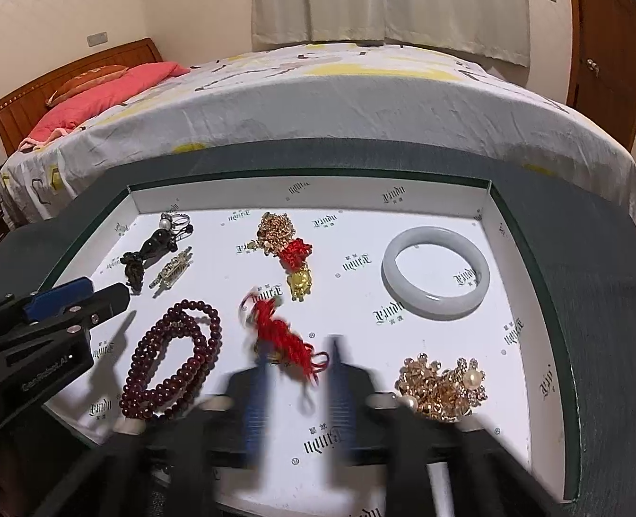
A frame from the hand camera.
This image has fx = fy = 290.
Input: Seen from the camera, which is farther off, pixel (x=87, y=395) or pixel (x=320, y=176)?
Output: Pixel (x=320, y=176)
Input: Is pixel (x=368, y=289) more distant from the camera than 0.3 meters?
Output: No
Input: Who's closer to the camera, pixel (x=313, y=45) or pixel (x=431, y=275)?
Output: Pixel (x=431, y=275)
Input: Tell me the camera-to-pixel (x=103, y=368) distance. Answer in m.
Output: 0.133 meters
